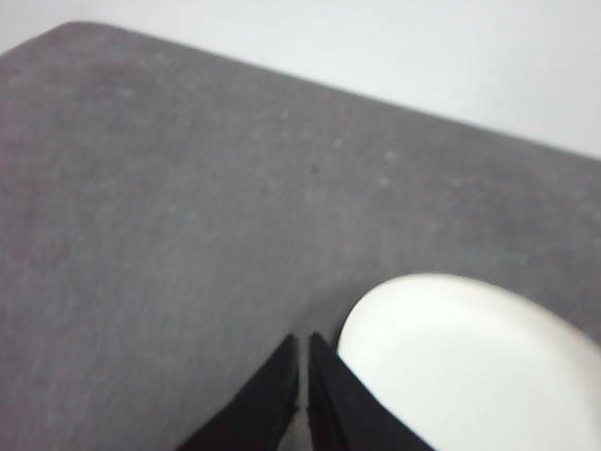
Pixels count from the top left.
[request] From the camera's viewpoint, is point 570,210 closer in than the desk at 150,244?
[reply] Nope.
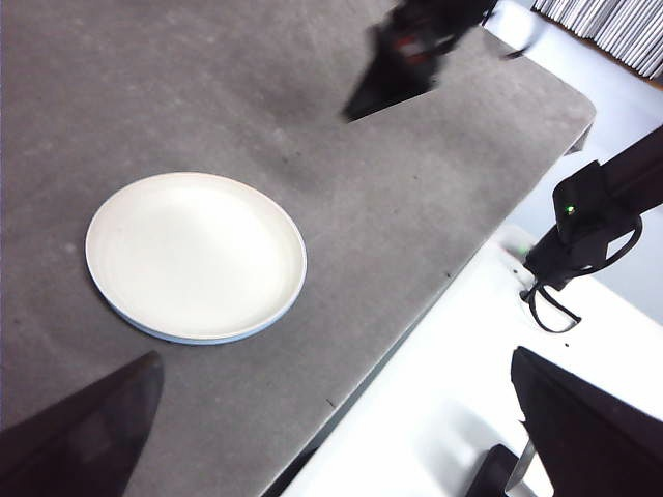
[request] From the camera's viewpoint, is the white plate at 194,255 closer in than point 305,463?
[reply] Nope.
